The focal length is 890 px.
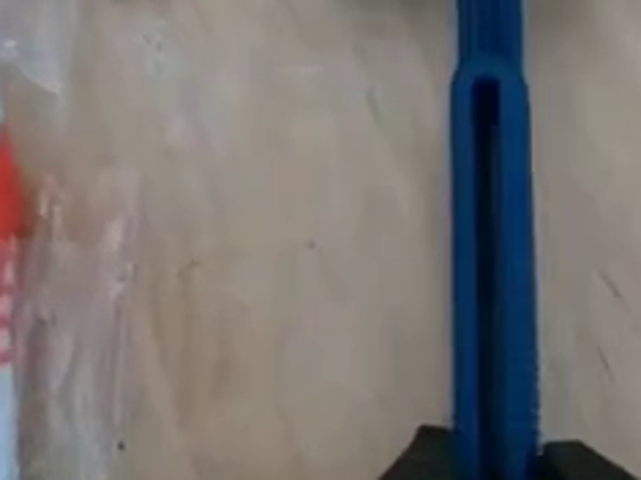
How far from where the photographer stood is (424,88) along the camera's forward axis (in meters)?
0.104

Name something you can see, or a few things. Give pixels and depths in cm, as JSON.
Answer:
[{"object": "dark blue razor", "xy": [481, 233], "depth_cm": 9.7}]

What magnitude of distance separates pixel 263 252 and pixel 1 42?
0.130ft

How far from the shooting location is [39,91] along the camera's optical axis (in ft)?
0.347

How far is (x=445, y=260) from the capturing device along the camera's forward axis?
0.323ft

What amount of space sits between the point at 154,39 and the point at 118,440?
0.151 ft

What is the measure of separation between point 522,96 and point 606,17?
18 mm

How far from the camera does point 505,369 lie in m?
0.091

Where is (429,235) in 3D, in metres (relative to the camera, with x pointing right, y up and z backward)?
(0.012, 0.000, -0.099)

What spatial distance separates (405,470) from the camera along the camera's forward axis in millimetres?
90

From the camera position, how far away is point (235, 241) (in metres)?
0.100

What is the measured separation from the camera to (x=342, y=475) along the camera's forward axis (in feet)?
0.305

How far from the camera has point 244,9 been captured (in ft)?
0.352

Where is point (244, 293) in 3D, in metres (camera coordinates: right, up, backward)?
(-0.008, -0.006, -0.098)

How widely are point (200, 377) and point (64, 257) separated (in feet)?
0.067
